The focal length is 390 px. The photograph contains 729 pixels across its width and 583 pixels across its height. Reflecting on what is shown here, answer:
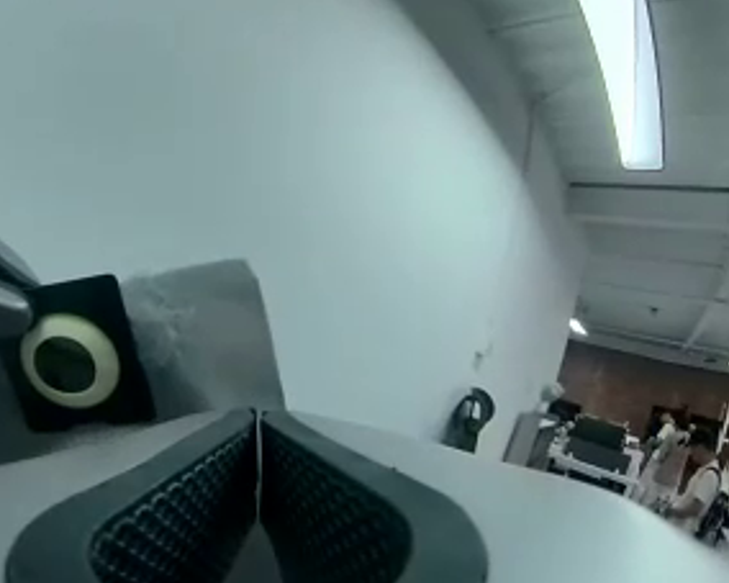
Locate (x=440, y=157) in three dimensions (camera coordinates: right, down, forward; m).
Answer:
(0.266, -0.436, 1.274)

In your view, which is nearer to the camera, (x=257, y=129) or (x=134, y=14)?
(x=134, y=14)

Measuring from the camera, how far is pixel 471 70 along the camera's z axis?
1.356m

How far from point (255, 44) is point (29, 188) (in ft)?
1.755

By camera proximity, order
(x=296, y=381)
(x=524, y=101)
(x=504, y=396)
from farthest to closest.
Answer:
(x=504, y=396), (x=524, y=101), (x=296, y=381)

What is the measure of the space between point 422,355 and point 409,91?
885 millimetres

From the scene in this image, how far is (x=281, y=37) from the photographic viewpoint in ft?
2.368

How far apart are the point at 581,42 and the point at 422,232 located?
108.8 centimetres

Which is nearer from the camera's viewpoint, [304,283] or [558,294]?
[304,283]

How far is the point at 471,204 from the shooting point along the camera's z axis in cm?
148.9

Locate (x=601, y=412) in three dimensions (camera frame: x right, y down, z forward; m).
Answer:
(3.790, 1.962, 6.048)

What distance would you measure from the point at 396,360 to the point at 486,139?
0.937 m

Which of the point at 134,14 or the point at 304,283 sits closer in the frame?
the point at 134,14

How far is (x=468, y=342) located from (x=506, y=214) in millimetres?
599

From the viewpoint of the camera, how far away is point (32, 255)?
469 mm

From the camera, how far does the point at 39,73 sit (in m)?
0.401

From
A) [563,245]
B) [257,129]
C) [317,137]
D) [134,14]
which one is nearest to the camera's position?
[134,14]

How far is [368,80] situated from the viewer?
0.952 metres

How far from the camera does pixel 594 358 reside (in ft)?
20.837

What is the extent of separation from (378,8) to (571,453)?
5.379 meters

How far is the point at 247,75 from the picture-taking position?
686 millimetres

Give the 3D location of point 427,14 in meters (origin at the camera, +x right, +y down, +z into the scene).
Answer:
(0.253, -0.888, 1.102)

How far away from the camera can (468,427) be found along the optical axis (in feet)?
5.564
